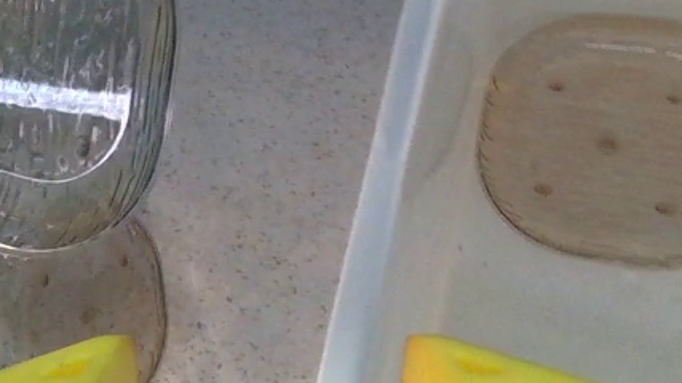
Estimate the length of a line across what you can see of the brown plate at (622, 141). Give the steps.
Physical span ≈ 13.9 cm
Edge pixels: (609, 259), (643, 18)
Span in pixels = √((643 − 609)² + (259 − 18)²) = 243 px
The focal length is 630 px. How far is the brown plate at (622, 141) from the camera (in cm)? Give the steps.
Distance = focal length × physical span / span in pixels = 630 × 13.9 / 243 = 36.0 cm
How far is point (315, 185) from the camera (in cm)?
41.6
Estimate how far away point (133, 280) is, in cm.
43.7
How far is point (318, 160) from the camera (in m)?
0.421
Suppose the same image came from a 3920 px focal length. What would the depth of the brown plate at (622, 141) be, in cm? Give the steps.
Distance = focal length × physical span / span in pixels = 3920 × 13.9 / 243 = 224.2 cm
